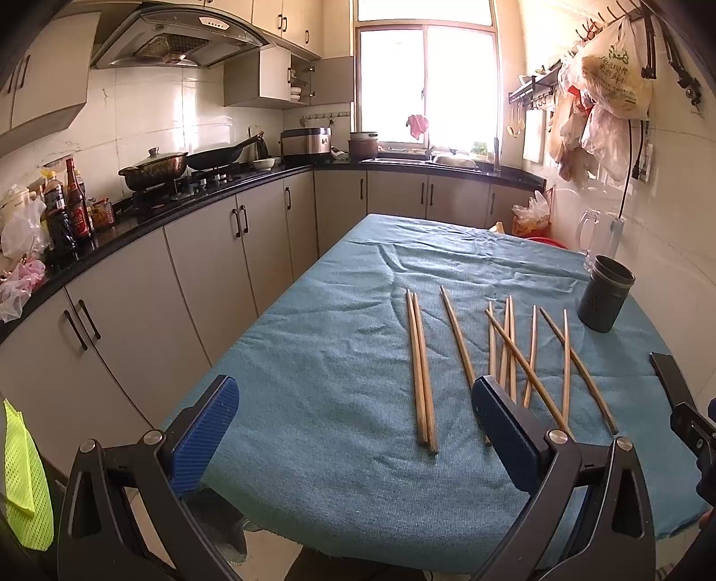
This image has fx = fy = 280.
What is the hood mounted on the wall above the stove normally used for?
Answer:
Drawing away cooking smoke and steam
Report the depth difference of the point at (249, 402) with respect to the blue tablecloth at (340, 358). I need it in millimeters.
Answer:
-52
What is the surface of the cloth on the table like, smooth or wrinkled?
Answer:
Wrinkled, with creases
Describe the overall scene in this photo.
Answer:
This is a kitchen with pale cabinets, a dark countertop running along two walls and a bright window at the back. A cloth-covered table in the middle holds several loose chopsticks and a dark cup, while pans, bottles and appliances sit on the counter. Plastic bags hang on the right wall, and dark gripper fingers show at the bottom of the view.
